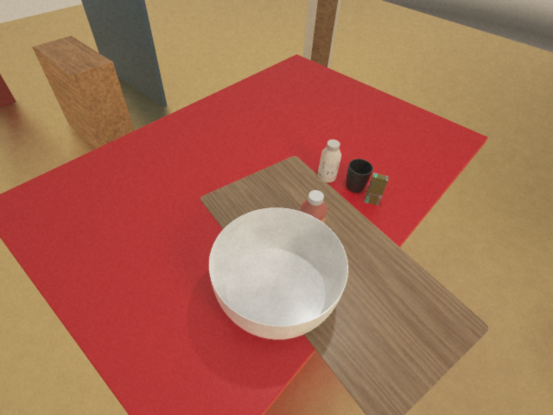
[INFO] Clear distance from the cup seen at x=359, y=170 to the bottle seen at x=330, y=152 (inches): 0.9
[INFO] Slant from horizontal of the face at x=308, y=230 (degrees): 83
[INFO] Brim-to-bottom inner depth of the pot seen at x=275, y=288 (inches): 4.0
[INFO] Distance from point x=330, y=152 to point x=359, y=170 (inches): 4.0
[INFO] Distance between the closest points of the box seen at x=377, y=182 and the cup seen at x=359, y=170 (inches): 0.6
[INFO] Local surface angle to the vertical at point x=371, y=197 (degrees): 0
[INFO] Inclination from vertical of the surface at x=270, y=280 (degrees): 90
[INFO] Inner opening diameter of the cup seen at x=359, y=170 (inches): 2.1
